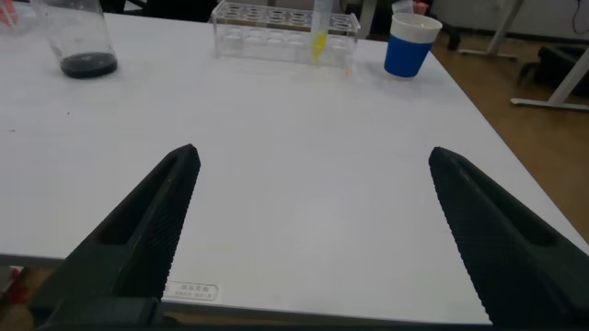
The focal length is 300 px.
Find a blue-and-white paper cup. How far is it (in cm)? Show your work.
Location: (416, 28)
Opposite edges: (389, 42), (430, 49)
Span in pixels = √((430 - 389)² + (49 - 42)²) = 42 px
Actual span ≈ 6.5 cm
Depth = focal length · actual span / span in pixels = 300 · 6.5 / 42 = 46.4 cm
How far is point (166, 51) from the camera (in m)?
0.520
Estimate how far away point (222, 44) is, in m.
0.521
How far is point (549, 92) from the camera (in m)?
2.294
